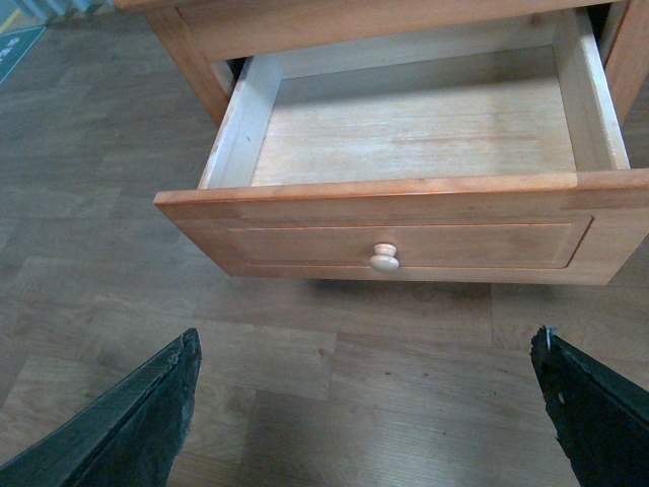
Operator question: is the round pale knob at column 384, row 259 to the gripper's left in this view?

No.

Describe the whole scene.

A wooden piece of furniture has its drawer pulled out, showing a bare, pale interior. The floor beneath is grey-brown with a wood-plank look, and part of a green object shows at the upper left. Two dark gripper fingers reach in from the bottom left and bottom right.

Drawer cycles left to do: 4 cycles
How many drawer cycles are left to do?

4 cycles

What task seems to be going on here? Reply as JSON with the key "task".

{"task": "opening or closing a wooden drawer"}

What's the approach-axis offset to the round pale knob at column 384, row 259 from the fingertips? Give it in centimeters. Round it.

~20 centimetres.

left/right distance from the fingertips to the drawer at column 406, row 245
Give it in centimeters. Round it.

Right 6 centimetres.

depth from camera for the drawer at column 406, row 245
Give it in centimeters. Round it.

~33 centimetres.

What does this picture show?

An open, empty wooden drawer with a round knob is seen from above over a grey wood-look floor, with two dark gripper fingers at the lower edges.

